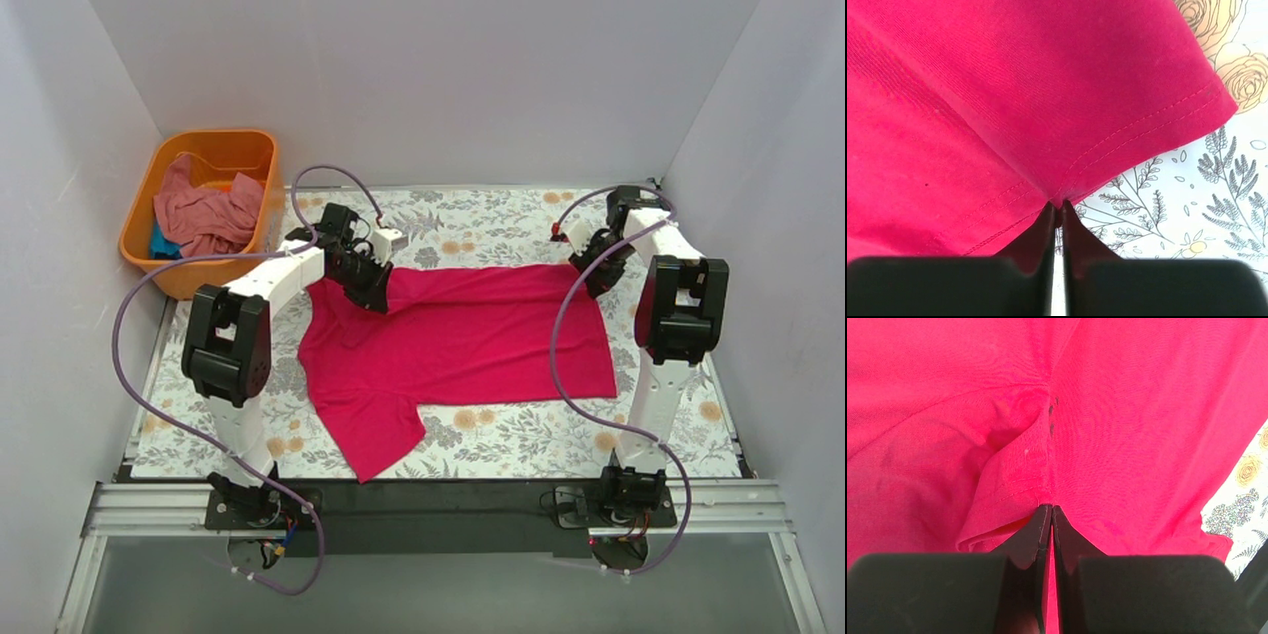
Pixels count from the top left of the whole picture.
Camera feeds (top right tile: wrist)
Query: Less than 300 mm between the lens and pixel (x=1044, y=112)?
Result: Yes
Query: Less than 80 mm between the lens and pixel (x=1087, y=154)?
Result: No
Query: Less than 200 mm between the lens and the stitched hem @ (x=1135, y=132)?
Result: Yes
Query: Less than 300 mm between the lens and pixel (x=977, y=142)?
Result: Yes
